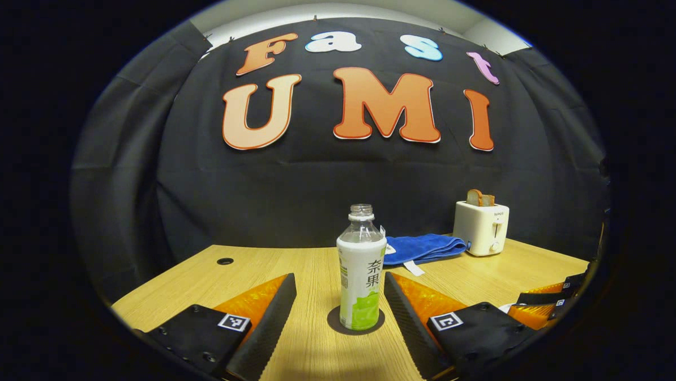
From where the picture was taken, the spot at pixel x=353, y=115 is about 53.7 cm away.
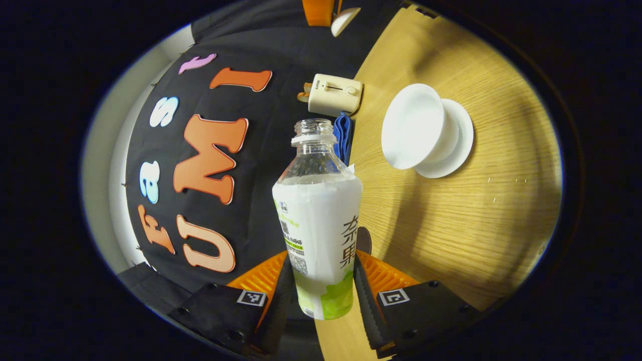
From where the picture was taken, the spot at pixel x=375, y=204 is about 27.3 cm away.
